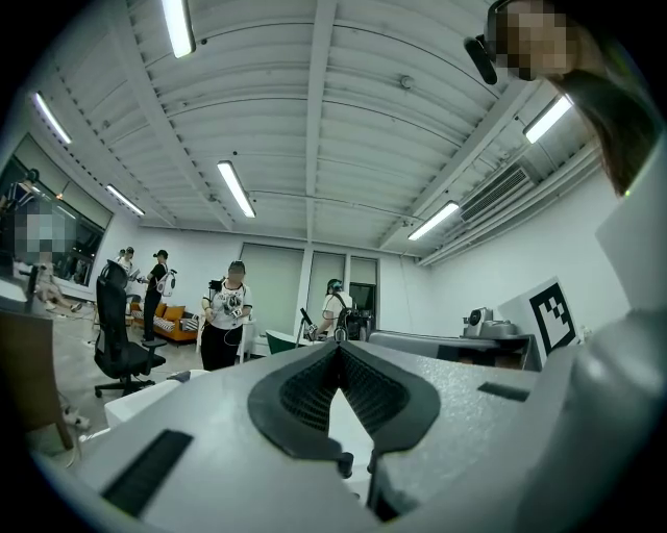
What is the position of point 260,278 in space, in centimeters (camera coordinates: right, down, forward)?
(-176.2, 30.8, 344.4)

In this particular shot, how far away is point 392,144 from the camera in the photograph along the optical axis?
1.51 meters

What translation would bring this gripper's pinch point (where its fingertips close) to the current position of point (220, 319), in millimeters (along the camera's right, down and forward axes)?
(-1110, 462, 1156)

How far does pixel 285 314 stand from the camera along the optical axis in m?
3.30

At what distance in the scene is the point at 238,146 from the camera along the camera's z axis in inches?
60.95

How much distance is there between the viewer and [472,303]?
2.58 metres

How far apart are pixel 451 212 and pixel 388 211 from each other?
99.1 cm

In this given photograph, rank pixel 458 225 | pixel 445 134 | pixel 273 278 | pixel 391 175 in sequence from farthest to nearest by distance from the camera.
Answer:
pixel 273 278
pixel 458 225
pixel 391 175
pixel 445 134

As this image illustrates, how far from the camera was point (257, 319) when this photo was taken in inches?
124.79

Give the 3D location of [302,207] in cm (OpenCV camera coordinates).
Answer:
(-61.8, -107.7, 280.6)

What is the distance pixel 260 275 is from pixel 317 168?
8.697ft

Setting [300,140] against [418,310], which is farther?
[418,310]

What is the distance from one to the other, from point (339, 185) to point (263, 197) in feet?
4.53

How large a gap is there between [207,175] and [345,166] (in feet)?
7.30

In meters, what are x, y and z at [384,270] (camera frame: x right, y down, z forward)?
(1.210, 0.123, 3.867)

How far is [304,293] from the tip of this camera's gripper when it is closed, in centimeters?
341.8

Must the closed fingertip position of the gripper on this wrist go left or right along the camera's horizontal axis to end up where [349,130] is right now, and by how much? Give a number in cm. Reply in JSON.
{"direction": "right", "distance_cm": 14.3}

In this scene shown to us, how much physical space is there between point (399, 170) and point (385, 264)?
2.46 metres

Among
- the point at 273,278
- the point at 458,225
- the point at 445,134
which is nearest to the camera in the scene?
the point at 445,134

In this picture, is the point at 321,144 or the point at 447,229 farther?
the point at 447,229

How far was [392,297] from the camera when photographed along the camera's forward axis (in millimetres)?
3693

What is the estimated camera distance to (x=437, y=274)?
3772 mm

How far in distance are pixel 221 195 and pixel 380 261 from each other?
3.82m

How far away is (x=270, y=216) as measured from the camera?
10.234 ft

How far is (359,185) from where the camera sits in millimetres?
2217

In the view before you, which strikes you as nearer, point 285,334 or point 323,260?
point 285,334

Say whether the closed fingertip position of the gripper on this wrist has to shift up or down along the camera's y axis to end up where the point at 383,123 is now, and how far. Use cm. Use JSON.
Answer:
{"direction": "up", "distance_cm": 155.2}
